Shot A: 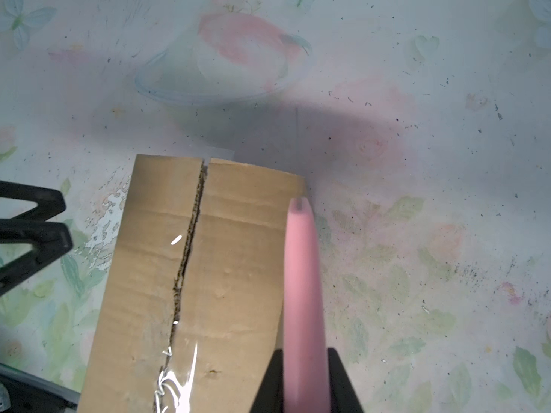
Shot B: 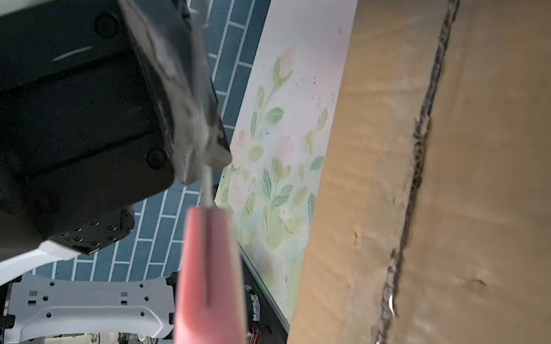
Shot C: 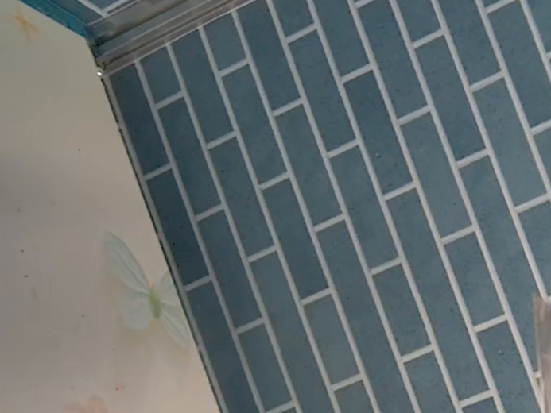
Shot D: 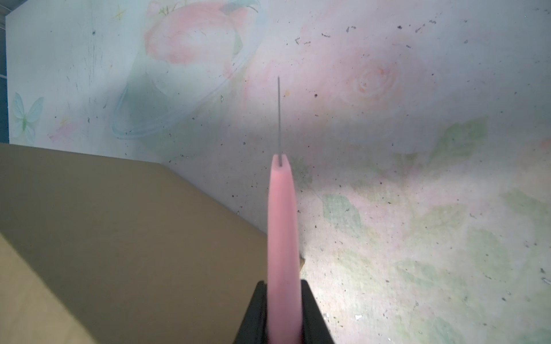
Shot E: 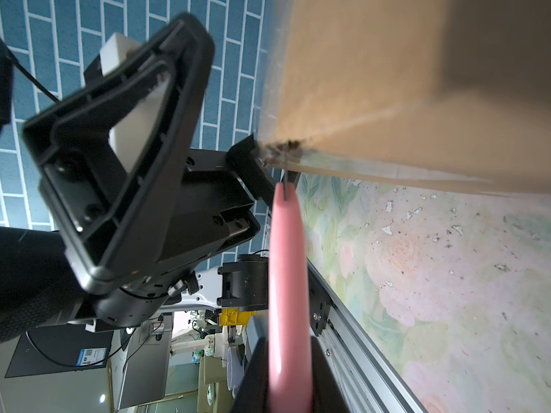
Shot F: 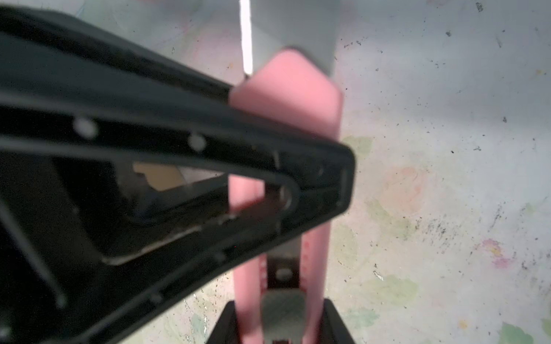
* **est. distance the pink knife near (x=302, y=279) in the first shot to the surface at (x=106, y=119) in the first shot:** 18.4 in
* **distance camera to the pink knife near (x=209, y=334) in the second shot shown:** 2.6 in
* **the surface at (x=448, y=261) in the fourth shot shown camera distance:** 6.8 in
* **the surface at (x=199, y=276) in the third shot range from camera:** 25.3 in
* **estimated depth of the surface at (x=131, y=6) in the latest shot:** 13.3 in
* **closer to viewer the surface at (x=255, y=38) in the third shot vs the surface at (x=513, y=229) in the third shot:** the surface at (x=513, y=229) in the third shot
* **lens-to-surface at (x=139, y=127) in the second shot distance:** 4.5 in
